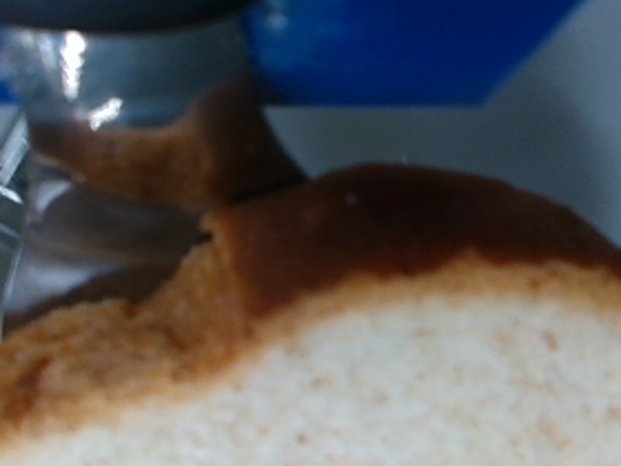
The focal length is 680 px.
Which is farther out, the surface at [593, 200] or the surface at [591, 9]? The surface at [593, 200]
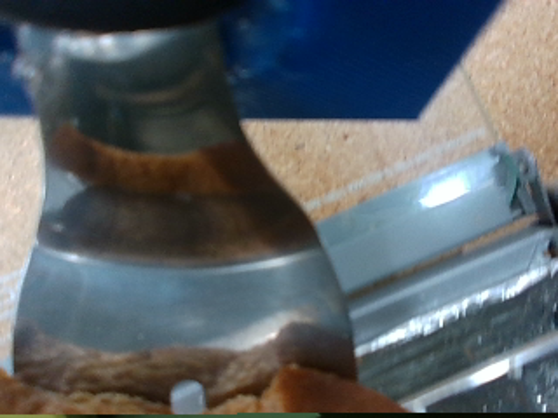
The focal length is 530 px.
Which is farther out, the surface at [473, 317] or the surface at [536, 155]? The surface at [536, 155]
